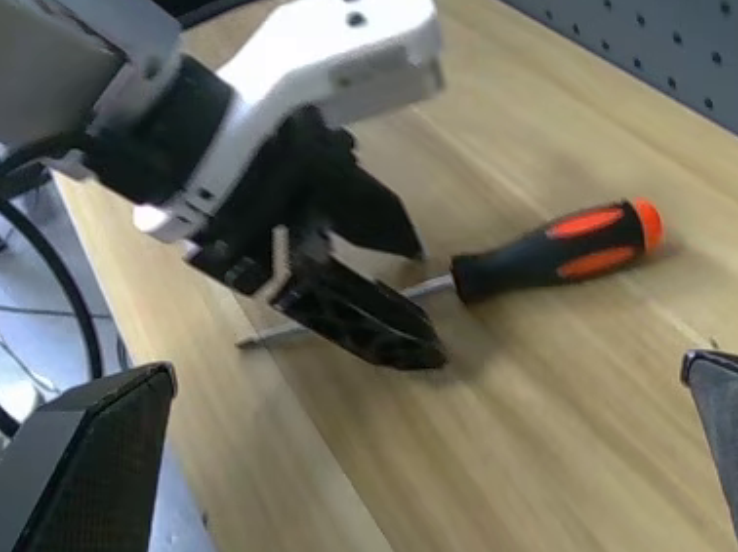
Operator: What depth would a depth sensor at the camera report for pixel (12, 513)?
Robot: Somewhere near 6.6 cm.
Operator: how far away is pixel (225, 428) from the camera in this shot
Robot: About 31.0 cm from the camera.
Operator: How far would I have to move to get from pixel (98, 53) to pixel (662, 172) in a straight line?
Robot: Around 25.6 cm, point to point.
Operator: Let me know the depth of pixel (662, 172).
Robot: It's about 36.1 cm away.
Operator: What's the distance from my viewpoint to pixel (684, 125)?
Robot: Close to 38.0 cm.
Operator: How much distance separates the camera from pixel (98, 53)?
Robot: I'd estimate 22.3 cm.
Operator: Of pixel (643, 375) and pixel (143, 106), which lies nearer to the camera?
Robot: Going with pixel (143, 106).
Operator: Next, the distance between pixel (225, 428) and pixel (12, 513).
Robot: Roughly 25.0 cm.
